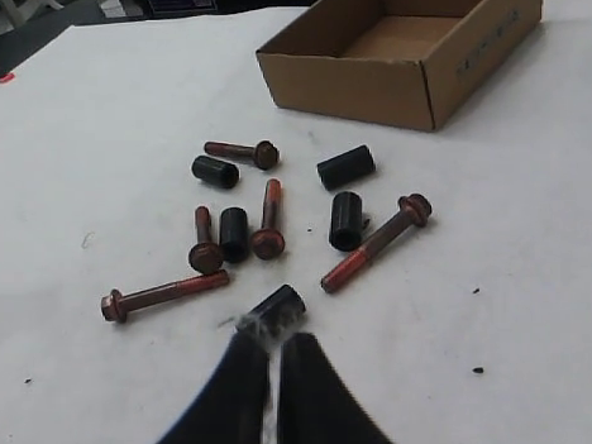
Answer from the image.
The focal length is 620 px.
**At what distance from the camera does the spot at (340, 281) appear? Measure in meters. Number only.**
0.331

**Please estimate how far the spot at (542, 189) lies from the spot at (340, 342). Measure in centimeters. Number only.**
14.1

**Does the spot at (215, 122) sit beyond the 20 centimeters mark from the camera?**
Yes.

